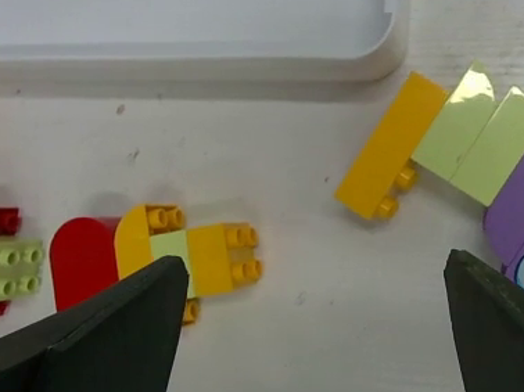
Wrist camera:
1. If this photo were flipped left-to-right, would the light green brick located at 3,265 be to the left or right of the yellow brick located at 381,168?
right
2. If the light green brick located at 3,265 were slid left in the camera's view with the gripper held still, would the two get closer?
no
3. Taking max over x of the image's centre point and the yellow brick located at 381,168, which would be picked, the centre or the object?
the object
